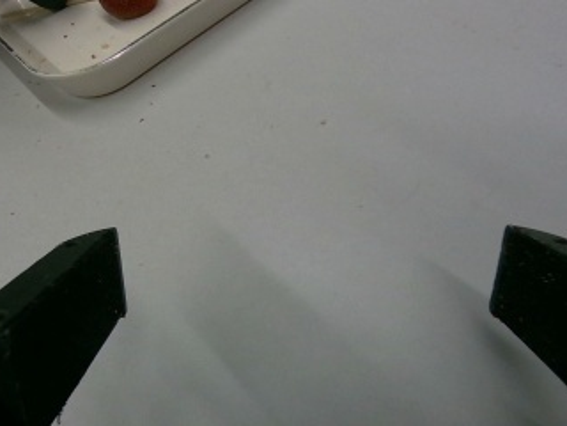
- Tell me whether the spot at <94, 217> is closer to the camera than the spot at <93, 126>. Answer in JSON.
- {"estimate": true}
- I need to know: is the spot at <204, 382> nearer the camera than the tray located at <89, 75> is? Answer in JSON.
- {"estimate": true}
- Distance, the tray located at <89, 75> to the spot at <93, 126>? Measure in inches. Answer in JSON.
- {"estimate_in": 0.8}
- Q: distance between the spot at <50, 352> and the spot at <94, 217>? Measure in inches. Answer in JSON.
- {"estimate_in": 3.3}
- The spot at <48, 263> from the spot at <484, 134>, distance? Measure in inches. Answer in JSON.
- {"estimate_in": 5.4}
